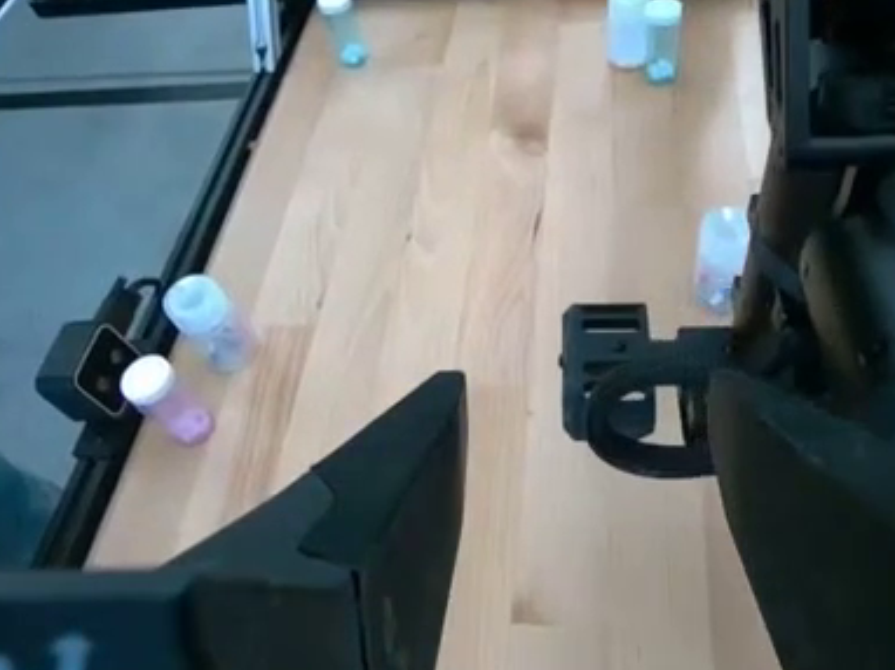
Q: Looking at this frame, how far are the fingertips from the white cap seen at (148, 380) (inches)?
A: About 14.4 inches.
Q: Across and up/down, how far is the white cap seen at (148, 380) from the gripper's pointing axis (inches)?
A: Left by 8.5 inches / down by 5.5 inches.
